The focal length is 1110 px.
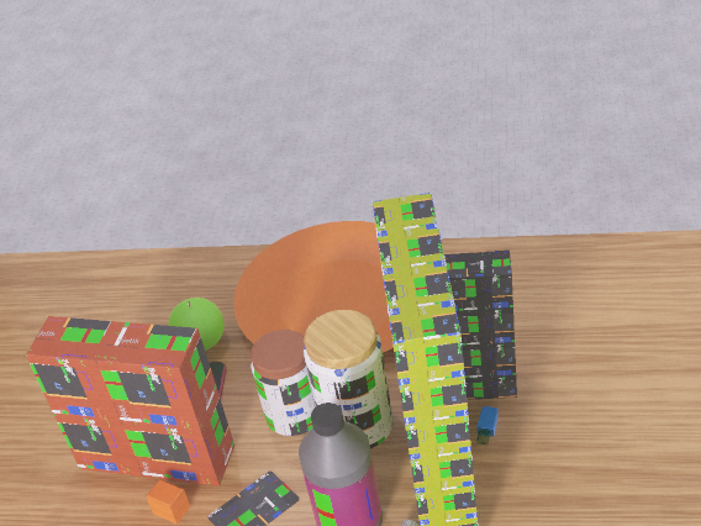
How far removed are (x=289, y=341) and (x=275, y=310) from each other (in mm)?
194

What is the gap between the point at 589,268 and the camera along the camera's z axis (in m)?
1.381

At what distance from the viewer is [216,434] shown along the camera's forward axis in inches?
46.66

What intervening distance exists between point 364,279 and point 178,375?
38.6cm

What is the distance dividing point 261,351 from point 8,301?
460mm

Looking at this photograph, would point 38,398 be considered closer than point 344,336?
No

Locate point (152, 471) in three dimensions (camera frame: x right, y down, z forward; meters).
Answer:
(-0.217, 0.228, 1.214)

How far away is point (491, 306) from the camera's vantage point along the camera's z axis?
1150mm

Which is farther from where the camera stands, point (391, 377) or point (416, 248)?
point (391, 377)

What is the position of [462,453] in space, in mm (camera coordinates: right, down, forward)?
(101, 172, 1004)

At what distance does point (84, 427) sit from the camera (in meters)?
1.186

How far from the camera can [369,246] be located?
1.448m

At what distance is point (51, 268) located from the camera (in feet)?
4.974

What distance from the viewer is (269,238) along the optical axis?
2570 millimetres

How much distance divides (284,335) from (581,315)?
36.5 cm

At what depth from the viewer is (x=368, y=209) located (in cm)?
260.3
